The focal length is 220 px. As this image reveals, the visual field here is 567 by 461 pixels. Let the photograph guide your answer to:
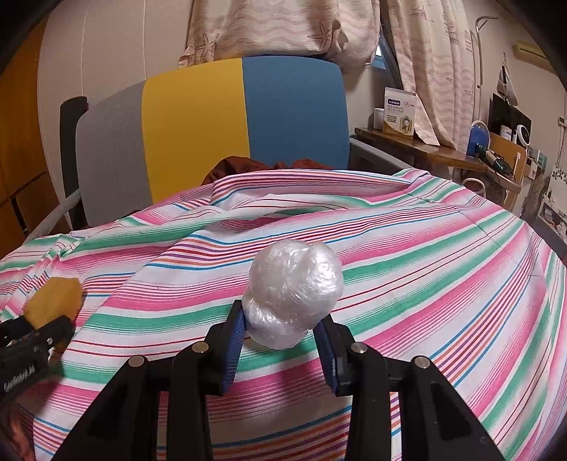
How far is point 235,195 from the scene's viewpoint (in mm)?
240

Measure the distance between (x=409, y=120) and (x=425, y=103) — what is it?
18.4 centimetres

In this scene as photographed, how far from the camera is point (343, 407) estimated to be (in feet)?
0.324

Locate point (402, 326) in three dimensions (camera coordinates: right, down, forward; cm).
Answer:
(9.5, 6.0, 13.9)

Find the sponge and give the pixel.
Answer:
[54, 302]

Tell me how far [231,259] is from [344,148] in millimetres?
698

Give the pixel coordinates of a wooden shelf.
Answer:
[442,148]

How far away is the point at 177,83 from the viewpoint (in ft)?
1.772

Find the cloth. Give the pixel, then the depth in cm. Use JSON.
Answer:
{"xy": [425, 283], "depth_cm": 16.9}

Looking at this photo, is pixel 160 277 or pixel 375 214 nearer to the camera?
pixel 160 277

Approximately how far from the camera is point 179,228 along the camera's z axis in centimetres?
19.5

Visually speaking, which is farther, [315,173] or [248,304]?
[315,173]

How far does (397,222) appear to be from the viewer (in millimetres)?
248

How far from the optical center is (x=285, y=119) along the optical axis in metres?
0.646

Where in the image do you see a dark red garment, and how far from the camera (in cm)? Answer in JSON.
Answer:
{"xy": [247, 166], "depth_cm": 46.2}

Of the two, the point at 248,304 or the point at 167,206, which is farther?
the point at 167,206

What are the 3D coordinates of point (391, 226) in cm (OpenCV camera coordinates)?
(13.9, -2.6, 24.0)

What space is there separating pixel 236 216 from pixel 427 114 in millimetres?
1118

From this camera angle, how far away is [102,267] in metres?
0.189

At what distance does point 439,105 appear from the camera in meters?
0.707

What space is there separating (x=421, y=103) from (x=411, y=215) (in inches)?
36.95
